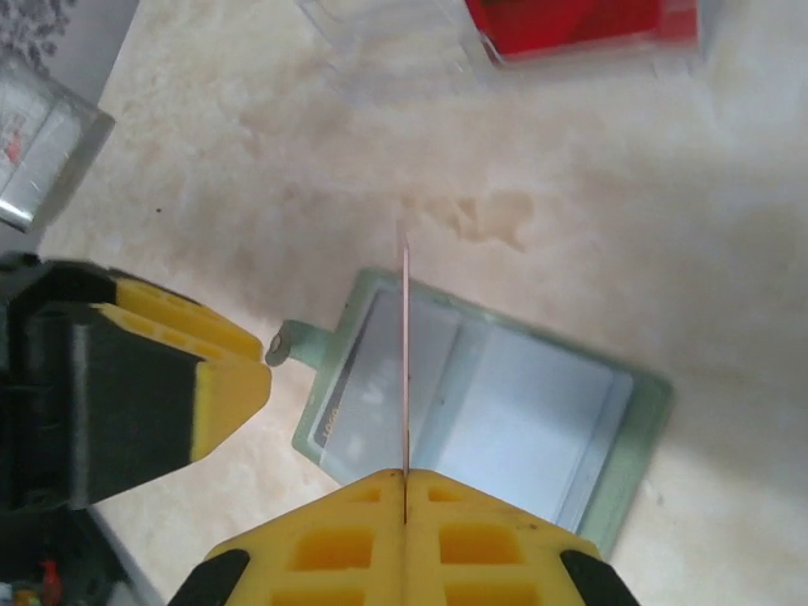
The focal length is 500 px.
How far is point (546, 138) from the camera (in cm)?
22.9
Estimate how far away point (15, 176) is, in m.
0.14
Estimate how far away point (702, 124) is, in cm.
19.3
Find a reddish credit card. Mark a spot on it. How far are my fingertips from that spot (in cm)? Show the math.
Where the fingertips would meet: pixel (407, 496), depth ~ 9.3 cm
Reddish credit card: pixel (523, 28), depth ~ 22.1 cm
Forward = object depth - fingertip depth = 22.1 - 9.3 = 12.8 cm
Right of the fingertips ~ 5.3 cm
Down from the fingertips ~ -16.1 cm
Total distance = sqrt(forward**2 + right**2 + down**2) = sqrt(12.8**2 + 5.3**2 + (-16.1)**2) = 21.2 cm
